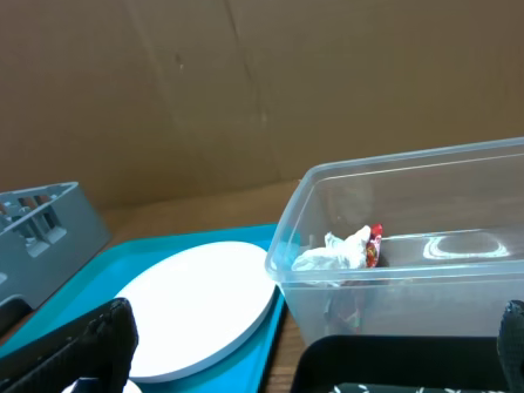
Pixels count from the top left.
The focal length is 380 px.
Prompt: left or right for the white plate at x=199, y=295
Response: Confirmed: left.

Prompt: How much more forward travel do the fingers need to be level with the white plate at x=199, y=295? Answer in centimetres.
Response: It's 25.3 centimetres.

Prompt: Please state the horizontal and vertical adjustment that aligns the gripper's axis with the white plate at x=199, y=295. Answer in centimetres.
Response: You'd move 12.8 centimetres left and 21.5 centimetres down.

